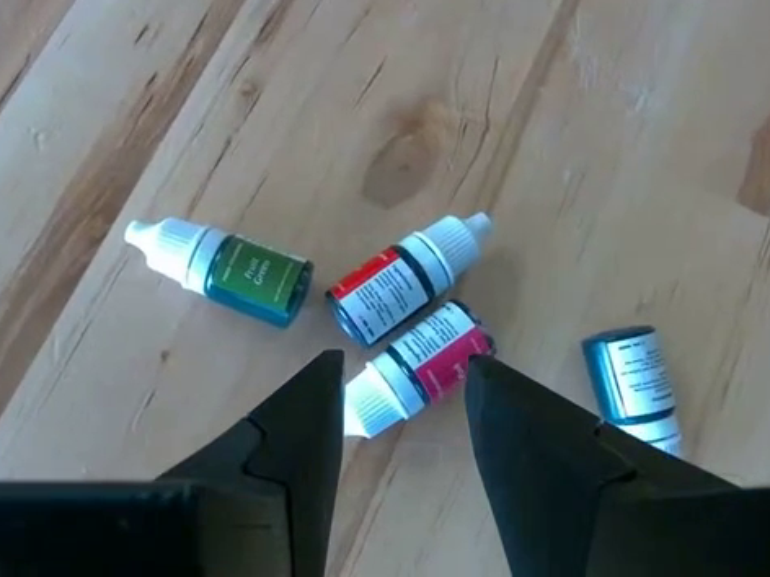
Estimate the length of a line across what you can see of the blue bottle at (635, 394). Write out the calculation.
Actual size ≈ 1.9 cm
Edge pixels: (598, 405), (670, 385)
Size in the image = √((670 - 598)² + (405 - 385)²) = 75 px
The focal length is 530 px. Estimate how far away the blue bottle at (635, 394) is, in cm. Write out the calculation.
Distance from the camera = focal length · actual size / size in the image = 530 · 1.9 / 75 = 13.4 cm
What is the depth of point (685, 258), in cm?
16.1
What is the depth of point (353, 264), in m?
0.152
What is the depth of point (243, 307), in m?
0.137
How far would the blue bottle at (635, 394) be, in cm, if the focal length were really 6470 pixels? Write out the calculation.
Distance from the camera = focal length · actual size / size in the image = 6470 · 1.9 / 75 = 163.9 cm
